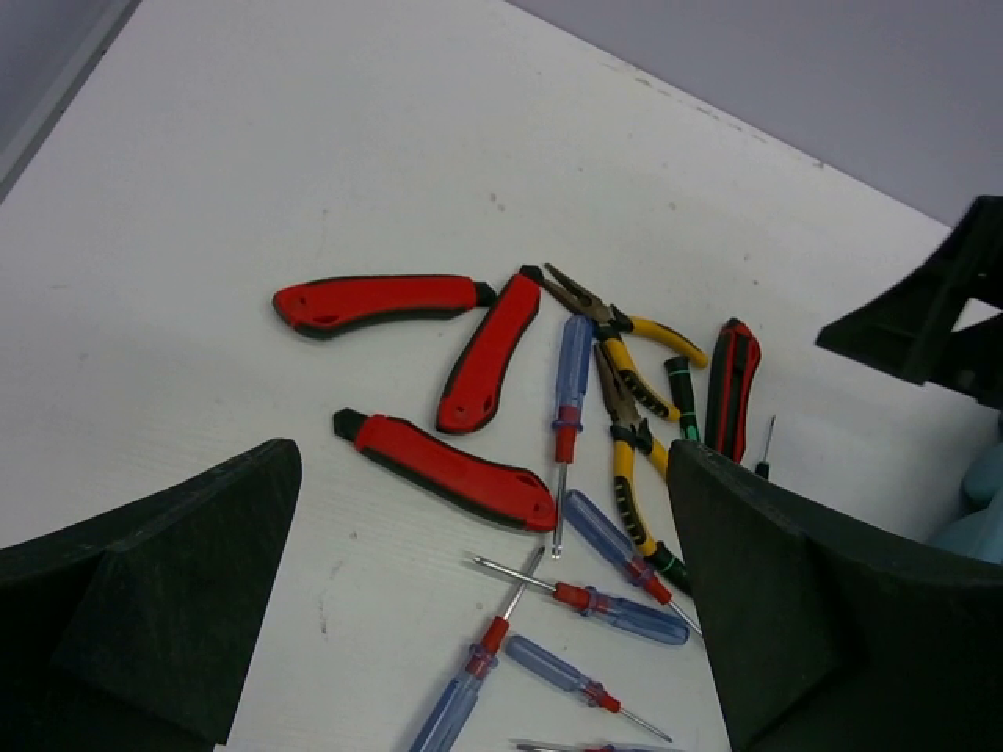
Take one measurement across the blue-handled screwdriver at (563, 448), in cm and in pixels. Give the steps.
Physical size ≈ 18.1 cm
Opposite edges: (552, 555), (579, 315)
Size in the image = √((579 − 552)² + (555 − 315)²) = 242 px
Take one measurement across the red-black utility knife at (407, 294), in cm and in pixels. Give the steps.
Physical size ≈ 15.0 cm
Opposite edges: (281, 316), (484, 282)
Size in the image = √((484 − 281)² + (316 − 282)²) = 206 px
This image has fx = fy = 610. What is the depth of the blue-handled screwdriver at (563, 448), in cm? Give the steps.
Depth = focal length × physical size ÷ size in the image = 610 × 18.1 ÷ 242 = 45.6 cm
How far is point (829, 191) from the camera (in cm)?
66.9
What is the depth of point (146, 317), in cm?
37.7
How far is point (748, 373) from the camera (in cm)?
51.6
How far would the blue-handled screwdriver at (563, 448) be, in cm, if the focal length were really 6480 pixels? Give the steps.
Depth = focal length × physical size ÷ size in the image = 6480 × 18.1 ÷ 242 = 484.7 cm
